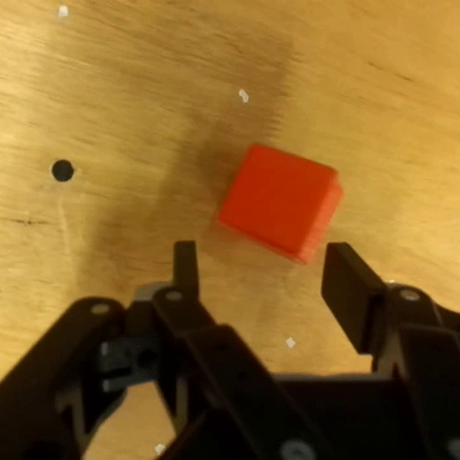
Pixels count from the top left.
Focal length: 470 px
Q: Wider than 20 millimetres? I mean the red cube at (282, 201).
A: yes
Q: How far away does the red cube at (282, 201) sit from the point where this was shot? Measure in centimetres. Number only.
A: 18.6
